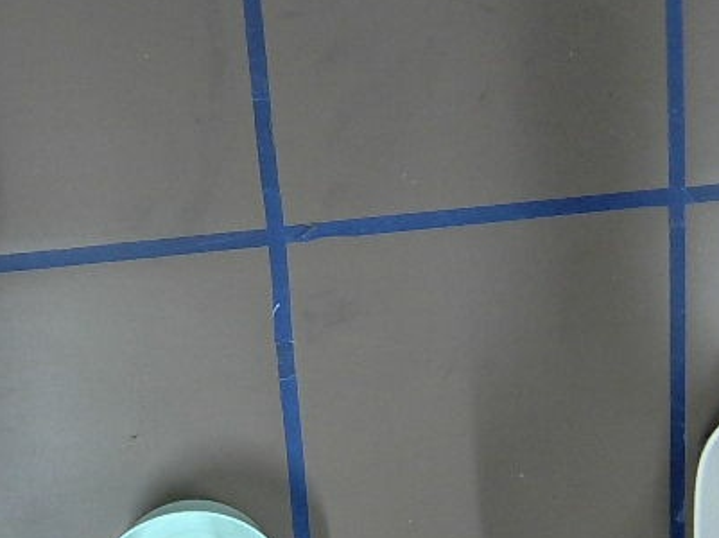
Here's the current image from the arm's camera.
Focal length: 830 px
the camera and pixel (x=456, y=251) more than 28 cm apart? -> Yes.
What's the range from the camera to pixel (x=418, y=106), in centimetres? Round it. Just the number. -> 48
Is the separation between pixel (x=481, y=364) and the camera under 20 cm? -> No.
How far away from the viewer does pixel (x=296, y=119) sit, in centimetres? Round it. Just the number. -> 47
How distant is pixel (x=574, y=164) from pixel (x=481, y=364), in centimetres? Round it. Just the number. -> 13
Depth to pixel (x=364, y=49), please. Give it in centimetres. Round it. Just the number. -> 47
How far into the scene is pixel (x=574, y=164), counting from the camera, in centimetres? Round it. Just the number. -> 50
